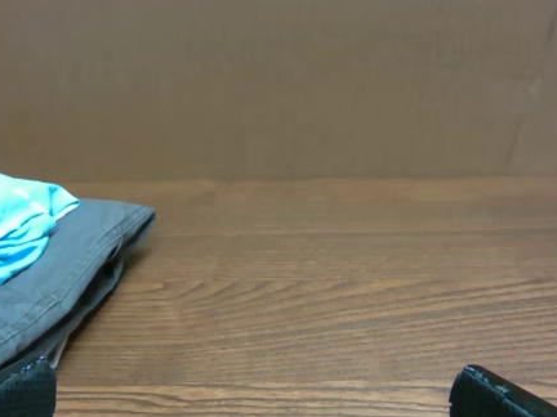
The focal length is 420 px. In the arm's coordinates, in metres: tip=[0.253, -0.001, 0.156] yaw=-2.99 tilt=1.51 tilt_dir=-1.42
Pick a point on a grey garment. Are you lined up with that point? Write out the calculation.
Grey garment: at (39, 306)
Where the gripper would land, going straight down: below the image
Error right in the image ≈ -0.150 m
Error up in the image ≈ 0.155 m
Image right, in the arm's axes = (cos(yaw), sin(yaw)) = (cos(-2.99), sin(-2.99)) = (-0.989, -0.151)
Image up, in the arm's axes = (-sin(yaw), cos(yaw)) = (0.151, -0.989)
Move = error right · image right + error up · image up = -0.150 · (-0.989, -0.151) + 0.155 · (0.151, -0.989) = (0.172, -0.131) m
New position = tip + move = (0.253, -0.001) + (0.172, -0.131) = (0.425, -0.132) m
Length of the move = √(0.172² + (-0.131)²) = 0.216 m
Lined up (within 0.02 m)? 0.216 ≥ 0.02, so no
